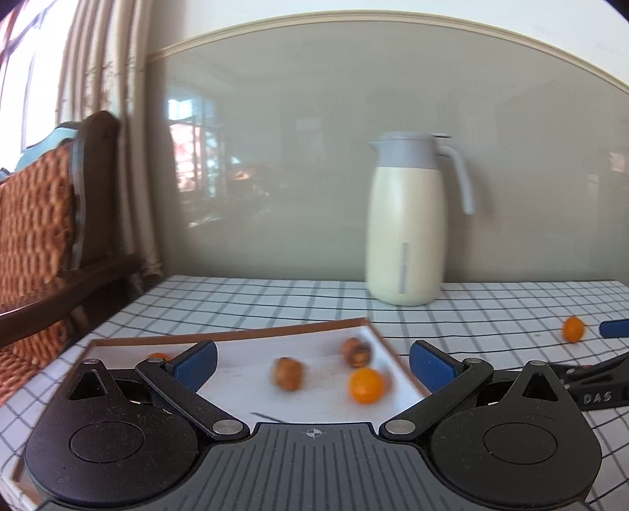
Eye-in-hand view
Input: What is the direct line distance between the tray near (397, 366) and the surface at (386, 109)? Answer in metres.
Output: 0.474 metres.
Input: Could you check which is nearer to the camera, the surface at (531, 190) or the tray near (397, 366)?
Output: The tray near (397, 366).
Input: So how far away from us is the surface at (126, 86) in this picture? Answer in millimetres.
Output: 487 millimetres.
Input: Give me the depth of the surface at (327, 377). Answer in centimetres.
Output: 30.1 centimetres.
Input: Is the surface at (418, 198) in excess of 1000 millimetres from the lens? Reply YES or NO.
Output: NO.
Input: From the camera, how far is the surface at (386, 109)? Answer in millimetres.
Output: 499 millimetres.
